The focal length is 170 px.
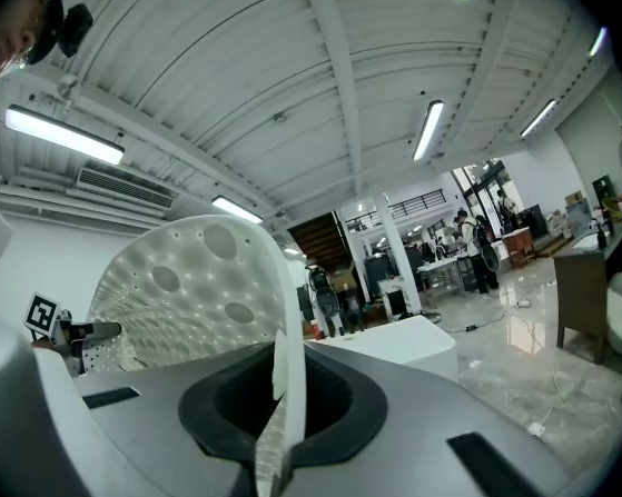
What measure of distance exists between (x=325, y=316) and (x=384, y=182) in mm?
3011

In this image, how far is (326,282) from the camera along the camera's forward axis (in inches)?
100.60

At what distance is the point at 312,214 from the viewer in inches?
150.00

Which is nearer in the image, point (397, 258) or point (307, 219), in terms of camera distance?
point (397, 258)

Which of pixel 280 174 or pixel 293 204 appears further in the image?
pixel 293 204

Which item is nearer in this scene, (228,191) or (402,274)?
(228,191)

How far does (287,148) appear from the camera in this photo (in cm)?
198.8

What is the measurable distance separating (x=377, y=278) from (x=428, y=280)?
3.516ft

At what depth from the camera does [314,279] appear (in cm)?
258.4

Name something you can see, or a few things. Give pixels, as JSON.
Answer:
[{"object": "mat", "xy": [195, 294]}]

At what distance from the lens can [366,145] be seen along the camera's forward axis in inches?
91.44

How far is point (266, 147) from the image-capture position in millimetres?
1846

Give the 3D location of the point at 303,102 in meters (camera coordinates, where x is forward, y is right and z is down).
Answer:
(1.417, -0.046, -1.483)

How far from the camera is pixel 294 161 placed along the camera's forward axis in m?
2.27

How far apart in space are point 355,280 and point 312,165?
2.41 metres

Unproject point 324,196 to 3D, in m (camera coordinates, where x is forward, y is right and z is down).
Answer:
(3.518, 0.292, -1.112)

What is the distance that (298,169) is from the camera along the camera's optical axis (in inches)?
97.62

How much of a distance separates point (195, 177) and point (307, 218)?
8.173 ft
